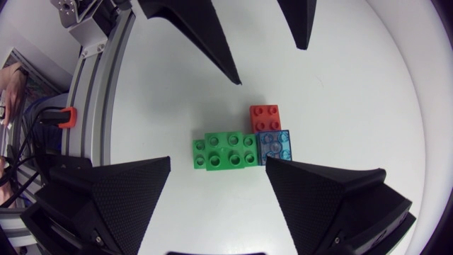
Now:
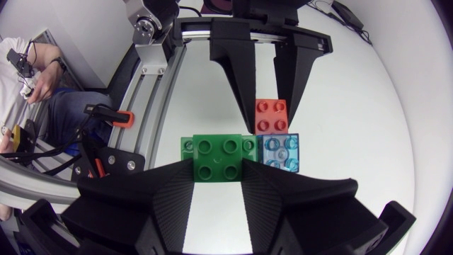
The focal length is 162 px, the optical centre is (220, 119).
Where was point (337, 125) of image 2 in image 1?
[339, 77]
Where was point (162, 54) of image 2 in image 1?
[98, 28]
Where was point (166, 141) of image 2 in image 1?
[117, 132]
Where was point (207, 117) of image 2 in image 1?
[160, 90]
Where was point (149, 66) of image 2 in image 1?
[90, 47]
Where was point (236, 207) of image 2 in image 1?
[216, 208]
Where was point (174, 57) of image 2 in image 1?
[116, 27]
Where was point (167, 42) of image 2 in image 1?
[102, 12]
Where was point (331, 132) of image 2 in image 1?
[334, 88]
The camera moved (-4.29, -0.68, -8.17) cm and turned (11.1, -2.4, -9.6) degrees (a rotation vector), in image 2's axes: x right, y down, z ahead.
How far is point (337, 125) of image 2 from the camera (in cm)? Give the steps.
Same point in image 1: (339, 77)
Lens distortion: too large to triangulate
Depth: about 29.6 cm
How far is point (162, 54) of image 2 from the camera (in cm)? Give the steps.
Same point in image 1: (98, 28)
Lens distortion: too large to triangulate
Depth: about 27.1 cm
